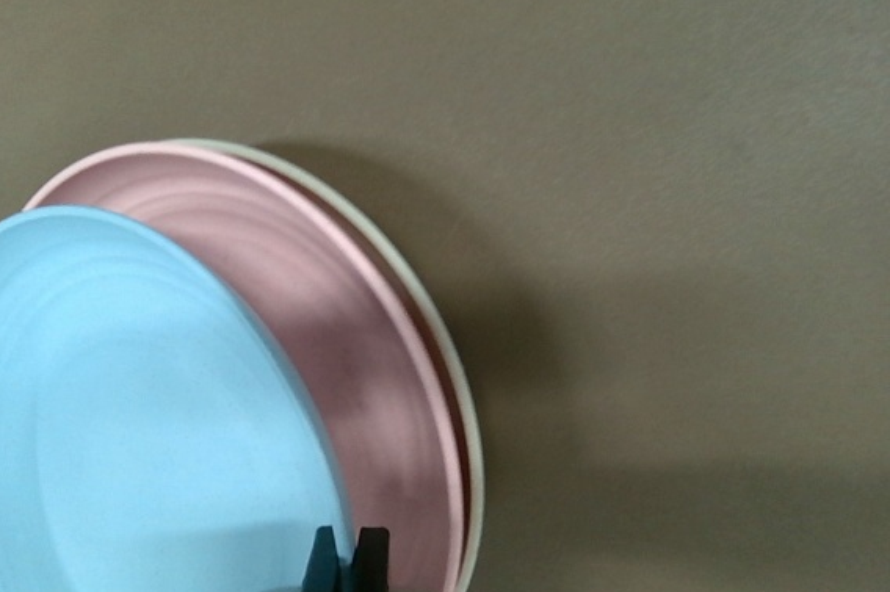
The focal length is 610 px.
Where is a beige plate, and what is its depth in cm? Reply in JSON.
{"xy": [422, 315], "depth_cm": 18.9}
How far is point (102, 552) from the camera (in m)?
0.227
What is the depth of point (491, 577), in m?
0.200
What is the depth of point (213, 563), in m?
0.207
